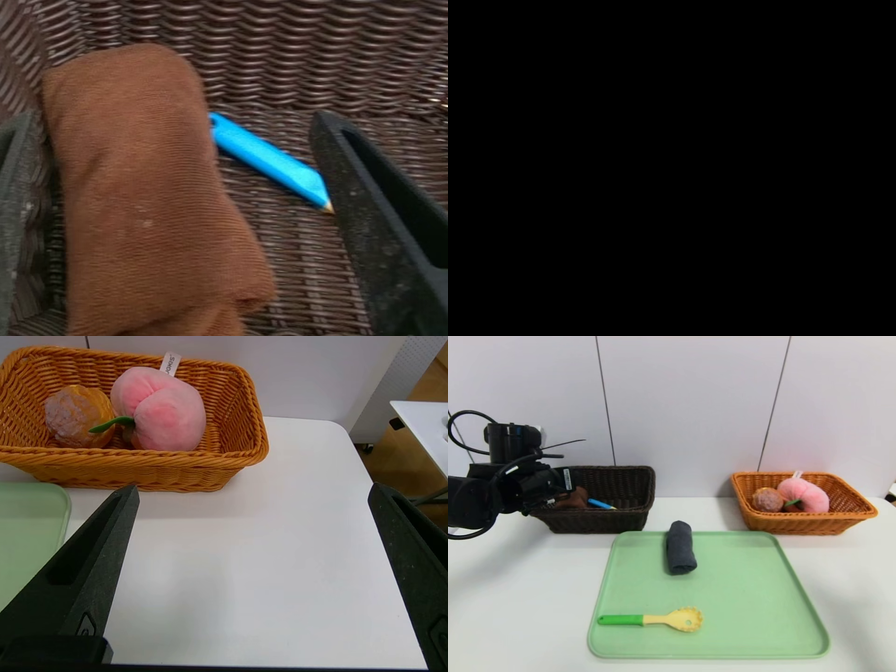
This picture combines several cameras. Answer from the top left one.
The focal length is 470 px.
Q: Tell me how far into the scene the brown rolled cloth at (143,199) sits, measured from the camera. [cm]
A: 18.3 centimeters
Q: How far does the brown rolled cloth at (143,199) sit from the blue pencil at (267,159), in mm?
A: 92 millimeters
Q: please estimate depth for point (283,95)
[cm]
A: 28.2 centimeters
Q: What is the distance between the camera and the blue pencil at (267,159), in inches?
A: 10.1 inches
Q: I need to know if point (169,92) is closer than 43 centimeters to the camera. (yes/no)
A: Yes
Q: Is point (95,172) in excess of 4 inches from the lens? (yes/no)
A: Yes
